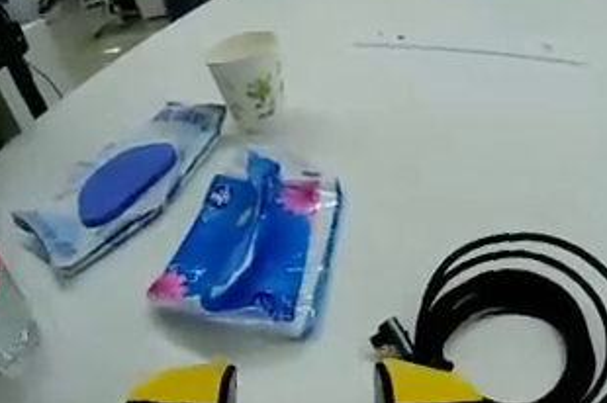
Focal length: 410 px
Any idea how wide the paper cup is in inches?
about 2.3 inches
